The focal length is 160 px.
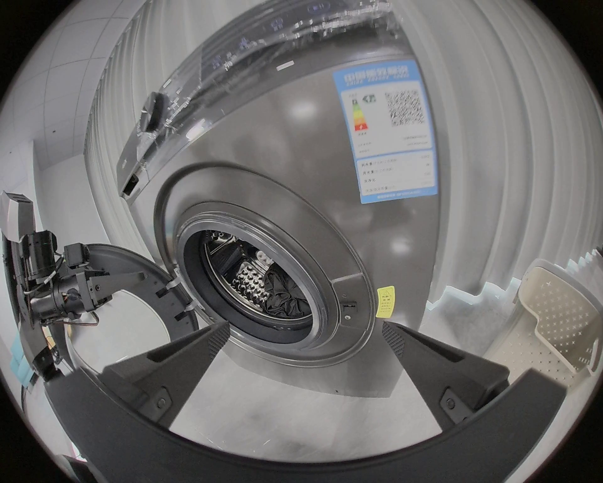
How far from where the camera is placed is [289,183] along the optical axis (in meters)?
0.144

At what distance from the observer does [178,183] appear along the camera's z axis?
0.190 metres

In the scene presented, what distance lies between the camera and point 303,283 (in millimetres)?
206

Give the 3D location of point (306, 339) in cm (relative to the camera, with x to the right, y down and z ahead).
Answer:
(0.9, 18.4, 28.1)

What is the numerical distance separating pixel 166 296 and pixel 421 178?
488 millimetres

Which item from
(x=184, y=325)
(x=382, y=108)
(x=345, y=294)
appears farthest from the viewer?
(x=184, y=325)

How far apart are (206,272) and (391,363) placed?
1.475 feet

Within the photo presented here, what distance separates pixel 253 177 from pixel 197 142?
84 millimetres

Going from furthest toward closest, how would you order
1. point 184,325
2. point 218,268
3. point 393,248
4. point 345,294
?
point 218,268 → point 184,325 → point 345,294 → point 393,248

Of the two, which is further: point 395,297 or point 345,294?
point 345,294

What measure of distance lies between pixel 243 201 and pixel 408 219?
166 mm

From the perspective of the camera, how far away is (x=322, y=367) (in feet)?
1.021

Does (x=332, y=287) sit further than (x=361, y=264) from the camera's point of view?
Yes

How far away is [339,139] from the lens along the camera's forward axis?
112 millimetres

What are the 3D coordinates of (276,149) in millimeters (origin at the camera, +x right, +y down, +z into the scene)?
(-22, -81, 130)

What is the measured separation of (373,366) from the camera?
0.253 m

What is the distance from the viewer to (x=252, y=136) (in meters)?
0.130

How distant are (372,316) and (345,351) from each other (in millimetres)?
122

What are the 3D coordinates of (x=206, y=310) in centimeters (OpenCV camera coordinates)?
(-25.0, 18.0, 37.4)

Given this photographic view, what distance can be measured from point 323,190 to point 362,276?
10.0 centimetres

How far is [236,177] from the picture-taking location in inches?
6.26

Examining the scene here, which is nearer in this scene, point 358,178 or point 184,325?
point 358,178

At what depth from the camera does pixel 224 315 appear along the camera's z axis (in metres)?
0.373
